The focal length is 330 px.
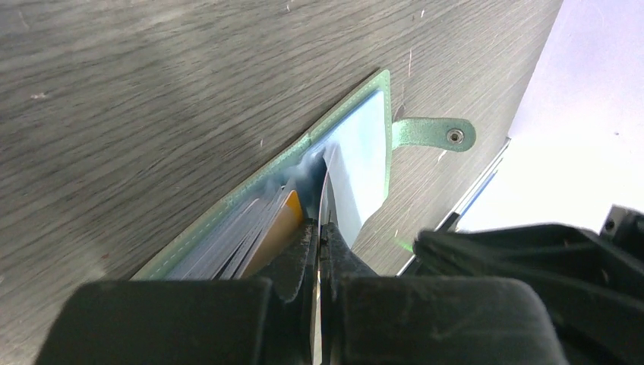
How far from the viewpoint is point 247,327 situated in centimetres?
3.1

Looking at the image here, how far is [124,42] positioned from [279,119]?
2.29 inches

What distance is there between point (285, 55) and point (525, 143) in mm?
587

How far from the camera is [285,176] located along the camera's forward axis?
0.449ft

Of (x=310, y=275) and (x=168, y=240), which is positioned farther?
(x=168, y=240)

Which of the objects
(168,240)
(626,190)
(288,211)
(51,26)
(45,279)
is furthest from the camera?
(626,190)

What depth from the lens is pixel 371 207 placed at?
0.714ft

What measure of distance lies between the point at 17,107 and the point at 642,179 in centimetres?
67.8

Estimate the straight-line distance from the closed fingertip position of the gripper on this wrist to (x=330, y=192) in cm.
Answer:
2.0

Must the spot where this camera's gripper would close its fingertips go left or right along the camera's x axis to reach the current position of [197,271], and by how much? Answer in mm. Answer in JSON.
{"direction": "left", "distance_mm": 42}

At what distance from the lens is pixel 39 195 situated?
7.6cm

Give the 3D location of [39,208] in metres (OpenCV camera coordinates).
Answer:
(-0.067, 0.006, 0.077)

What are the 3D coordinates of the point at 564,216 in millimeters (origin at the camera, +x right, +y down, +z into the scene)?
(443, 58, 592)

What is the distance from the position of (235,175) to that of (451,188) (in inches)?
13.38

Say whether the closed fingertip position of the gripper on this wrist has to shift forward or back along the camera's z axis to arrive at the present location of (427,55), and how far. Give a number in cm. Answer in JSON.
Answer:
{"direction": "forward", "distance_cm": 4.3}

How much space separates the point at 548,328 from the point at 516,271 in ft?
0.42

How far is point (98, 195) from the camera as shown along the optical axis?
0.281 feet

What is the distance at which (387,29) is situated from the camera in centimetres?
15.0

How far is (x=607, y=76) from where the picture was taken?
437 millimetres

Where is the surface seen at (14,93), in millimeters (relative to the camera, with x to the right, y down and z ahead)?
(-61, -18, 65)

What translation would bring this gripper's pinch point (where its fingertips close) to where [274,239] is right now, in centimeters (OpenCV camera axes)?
(-1.7, 0.4, -1.7)

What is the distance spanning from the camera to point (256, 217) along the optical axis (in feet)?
0.42

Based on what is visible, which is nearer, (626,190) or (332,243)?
(332,243)

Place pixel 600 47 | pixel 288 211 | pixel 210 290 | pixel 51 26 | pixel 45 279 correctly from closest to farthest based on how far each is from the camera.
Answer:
pixel 210 290, pixel 51 26, pixel 45 279, pixel 288 211, pixel 600 47

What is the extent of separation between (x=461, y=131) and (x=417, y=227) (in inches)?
7.40

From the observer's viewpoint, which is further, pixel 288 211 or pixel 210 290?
pixel 288 211

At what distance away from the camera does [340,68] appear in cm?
13.8
